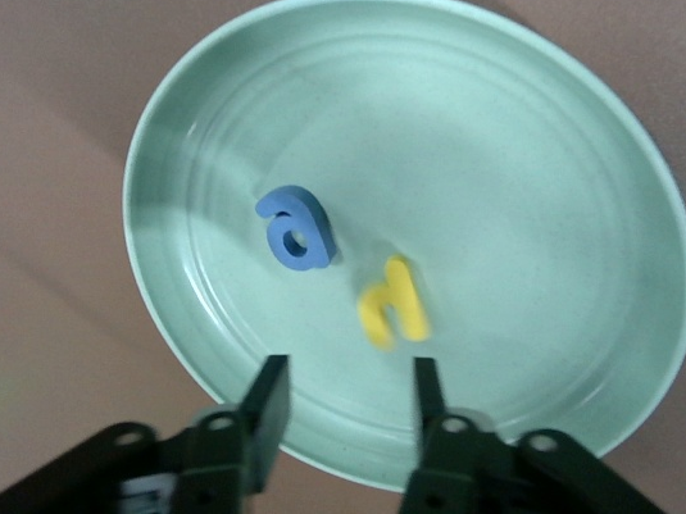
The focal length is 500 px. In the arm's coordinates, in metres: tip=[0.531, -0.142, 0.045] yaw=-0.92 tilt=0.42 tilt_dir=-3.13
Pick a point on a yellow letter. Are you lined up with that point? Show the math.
Yellow letter: at (394, 303)
Where the gripper would land: (382, 322)
Gap right in the picture ≈ 0.006 m
Gap up in the picture ≈ 0.011 m
Picture right, in the arm's axes = (cos(yaw), sin(yaw)) = (cos(-0.92), sin(-0.92)) = (0.606, -0.796)
Picture up, in the arm's axes = (-sin(yaw), cos(yaw)) = (0.796, 0.606)
Move = gap right * picture right + gap up * picture up = 0.006 * (0.606, -0.796) + 0.011 * (0.796, 0.606) = (0.012, 0.002) m
Target = tip + move = (0.531, -0.142) + (0.012, 0.002) = (0.543, -0.140) m
Distance to move = sqrt(0.012^2 + 0.002^2) = 0.012 m
Lined up (within 0.02 m)? 0.012 < 0.02, so yes
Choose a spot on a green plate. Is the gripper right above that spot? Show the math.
Green plate: at (212, 117)
Where the gripper would land: (382, 322)
Gap right in the picture ≈ -0.061 m
Gap up in the picture ≈ 0.083 m
Picture right, in the arm's axes = (cos(yaw), sin(yaw)) = (cos(-0.92), sin(-0.92)) = (0.606, -0.796)
Picture up, in the arm's axes = (-sin(yaw), cos(yaw)) = (0.796, 0.606)
Move = gap right * picture right + gap up * picture up = -0.061 * (0.606, -0.796) + 0.083 * (0.796, 0.606) = (0.029, 0.099) m
Target = tip + move = (0.531, -0.142) + (0.029, 0.099) = (0.560, -0.043) m
Distance to move = sqrt(0.029^2 + 0.099^2) = 0.103 m
Lined up (within 0.02 m)? 0.103 >= 0.02, so no
